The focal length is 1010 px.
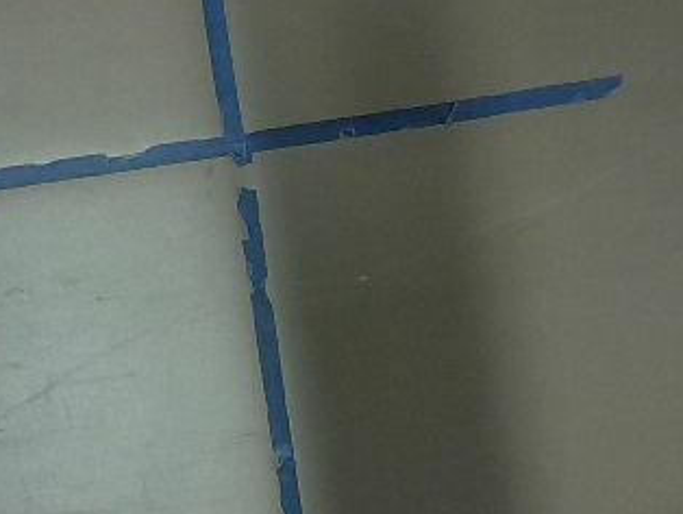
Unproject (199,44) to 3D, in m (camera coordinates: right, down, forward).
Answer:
(-0.067, -0.099, 0.466)

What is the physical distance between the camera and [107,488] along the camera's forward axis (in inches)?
19.70

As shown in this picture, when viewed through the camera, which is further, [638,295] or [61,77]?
[638,295]

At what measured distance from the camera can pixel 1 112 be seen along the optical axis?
46.1 centimetres

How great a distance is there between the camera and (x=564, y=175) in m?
0.497

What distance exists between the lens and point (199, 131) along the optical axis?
1.552ft

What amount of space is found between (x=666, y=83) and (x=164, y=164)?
242 mm

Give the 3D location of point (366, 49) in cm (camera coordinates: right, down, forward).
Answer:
(1.2, -9.8, 47.5)

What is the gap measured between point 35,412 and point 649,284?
1.010 feet

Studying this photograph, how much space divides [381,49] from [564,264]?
0.453ft

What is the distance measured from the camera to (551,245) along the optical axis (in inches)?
19.81

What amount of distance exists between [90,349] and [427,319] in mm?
166

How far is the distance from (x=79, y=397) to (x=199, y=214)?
109mm

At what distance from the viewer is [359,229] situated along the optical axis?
1.610 feet

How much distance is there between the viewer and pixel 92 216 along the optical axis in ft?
1.557

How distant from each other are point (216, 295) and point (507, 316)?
0.143 metres

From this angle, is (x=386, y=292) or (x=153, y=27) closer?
(x=153, y=27)

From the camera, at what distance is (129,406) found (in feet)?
1.620

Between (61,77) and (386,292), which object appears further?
(386,292)

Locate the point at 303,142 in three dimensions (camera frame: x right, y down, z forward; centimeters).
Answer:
(-1.8, -5.4, 48.0)

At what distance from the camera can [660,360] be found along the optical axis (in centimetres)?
52.1
